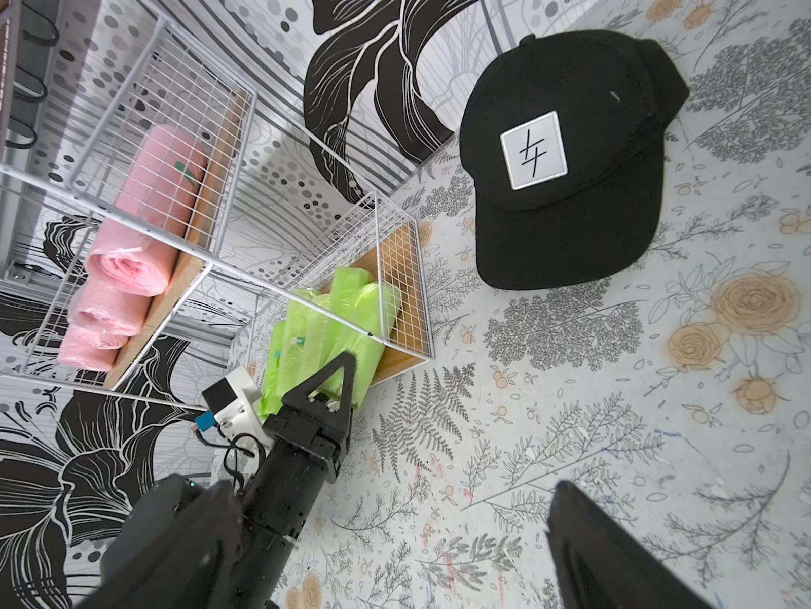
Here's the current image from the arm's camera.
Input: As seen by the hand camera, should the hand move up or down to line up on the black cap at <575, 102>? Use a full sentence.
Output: Going by the hand-eye camera, the hand must shift toward the black cap up.
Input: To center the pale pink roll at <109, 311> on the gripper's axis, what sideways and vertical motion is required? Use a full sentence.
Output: It's 229mm to the left and 39mm down in the gripper's frame.
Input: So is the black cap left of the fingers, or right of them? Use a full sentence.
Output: From the hand's current position, the black cap is to the right.
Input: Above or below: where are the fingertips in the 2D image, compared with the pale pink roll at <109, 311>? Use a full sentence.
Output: The fingertips appear below the pale pink roll at <109, 311> in the 2D image.
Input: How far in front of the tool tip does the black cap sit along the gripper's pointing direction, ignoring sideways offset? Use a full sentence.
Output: Along where the gripper points, the separation between its tips and the black cap is 251mm.
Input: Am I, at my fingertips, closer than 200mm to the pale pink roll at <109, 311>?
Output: No
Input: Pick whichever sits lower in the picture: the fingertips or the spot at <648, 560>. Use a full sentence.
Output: The spot at <648, 560> is lower in the picture.
